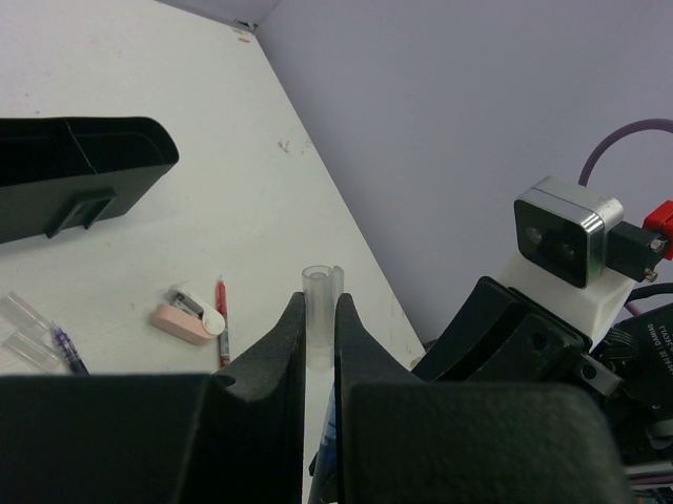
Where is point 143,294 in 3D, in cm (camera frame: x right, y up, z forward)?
(-19.5, -3.8, 39.9)

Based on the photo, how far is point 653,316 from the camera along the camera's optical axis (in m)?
0.223

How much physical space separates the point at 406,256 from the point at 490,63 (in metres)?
0.358

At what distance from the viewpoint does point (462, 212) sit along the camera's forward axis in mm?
720

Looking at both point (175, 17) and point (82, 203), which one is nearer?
point (82, 203)

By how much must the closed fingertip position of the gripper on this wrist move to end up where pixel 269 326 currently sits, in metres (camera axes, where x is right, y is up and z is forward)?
(-0.082, -0.062, 0.354)

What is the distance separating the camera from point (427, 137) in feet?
2.372

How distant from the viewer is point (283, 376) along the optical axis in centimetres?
8.1

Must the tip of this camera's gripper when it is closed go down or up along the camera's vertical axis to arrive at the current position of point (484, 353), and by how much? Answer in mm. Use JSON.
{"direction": "down", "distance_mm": 23}

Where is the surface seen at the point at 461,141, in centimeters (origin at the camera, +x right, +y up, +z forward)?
(20.1, 19.5, 69.7)

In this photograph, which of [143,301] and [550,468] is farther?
[143,301]

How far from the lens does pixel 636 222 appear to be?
0.595 m

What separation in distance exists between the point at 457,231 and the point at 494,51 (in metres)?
0.296

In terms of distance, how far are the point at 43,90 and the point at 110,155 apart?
0.140 meters

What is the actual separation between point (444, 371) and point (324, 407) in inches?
13.68

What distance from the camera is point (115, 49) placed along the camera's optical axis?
0.506 meters

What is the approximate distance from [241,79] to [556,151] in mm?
527

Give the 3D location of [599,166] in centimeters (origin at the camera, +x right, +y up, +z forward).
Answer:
(38.3, 13.3, 60.6)

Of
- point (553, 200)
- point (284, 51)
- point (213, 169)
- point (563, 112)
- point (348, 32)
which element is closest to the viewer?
point (553, 200)

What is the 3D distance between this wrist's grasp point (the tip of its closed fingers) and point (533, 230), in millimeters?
115

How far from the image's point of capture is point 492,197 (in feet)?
2.267

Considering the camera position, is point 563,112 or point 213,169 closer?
point 213,169

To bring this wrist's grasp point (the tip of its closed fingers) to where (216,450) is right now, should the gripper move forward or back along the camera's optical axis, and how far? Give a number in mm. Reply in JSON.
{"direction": "back", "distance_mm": 104}

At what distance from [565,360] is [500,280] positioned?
5.2 centimetres

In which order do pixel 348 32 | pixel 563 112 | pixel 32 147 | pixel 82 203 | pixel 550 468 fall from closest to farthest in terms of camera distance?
pixel 550 468 → pixel 32 147 → pixel 82 203 → pixel 563 112 → pixel 348 32

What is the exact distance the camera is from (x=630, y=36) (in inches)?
21.98

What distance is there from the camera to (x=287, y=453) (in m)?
0.085
